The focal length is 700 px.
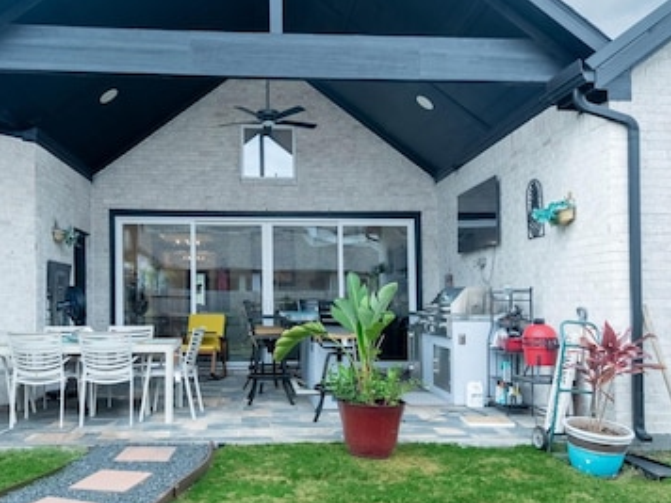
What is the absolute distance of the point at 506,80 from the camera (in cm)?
604

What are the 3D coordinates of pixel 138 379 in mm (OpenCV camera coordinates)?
(-2274, 1459, 8160)

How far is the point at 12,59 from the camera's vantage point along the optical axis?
5.42m

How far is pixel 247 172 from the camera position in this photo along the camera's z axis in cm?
1068

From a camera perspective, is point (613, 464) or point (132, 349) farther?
point (132, 349)

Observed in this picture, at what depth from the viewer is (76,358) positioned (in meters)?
7.36

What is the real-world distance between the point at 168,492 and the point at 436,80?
3.75 metres

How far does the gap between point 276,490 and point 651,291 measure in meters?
3.37

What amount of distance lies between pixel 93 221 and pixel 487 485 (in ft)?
24.0

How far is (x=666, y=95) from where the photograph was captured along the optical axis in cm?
584

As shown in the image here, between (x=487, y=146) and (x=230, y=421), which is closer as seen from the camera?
(x=230, y=421)

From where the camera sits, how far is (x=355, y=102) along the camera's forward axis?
34.1 feet

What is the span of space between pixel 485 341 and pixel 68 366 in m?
4.54

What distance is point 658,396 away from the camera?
19.3 feet

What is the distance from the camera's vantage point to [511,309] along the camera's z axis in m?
7.61

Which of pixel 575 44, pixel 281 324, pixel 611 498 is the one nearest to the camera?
pixel 611 498

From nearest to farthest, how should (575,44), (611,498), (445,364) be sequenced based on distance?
(611,498)
(575,44)
(445,364)

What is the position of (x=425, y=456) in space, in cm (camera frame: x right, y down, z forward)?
(67, 154, 555)

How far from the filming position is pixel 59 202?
8374 millimetres

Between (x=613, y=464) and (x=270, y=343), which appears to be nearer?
(x=613, y=464)

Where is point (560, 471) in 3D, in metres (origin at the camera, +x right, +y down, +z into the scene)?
(1.58, 1.53, 5.23)

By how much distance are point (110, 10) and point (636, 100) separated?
497 cm

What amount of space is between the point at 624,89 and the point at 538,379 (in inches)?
99.2
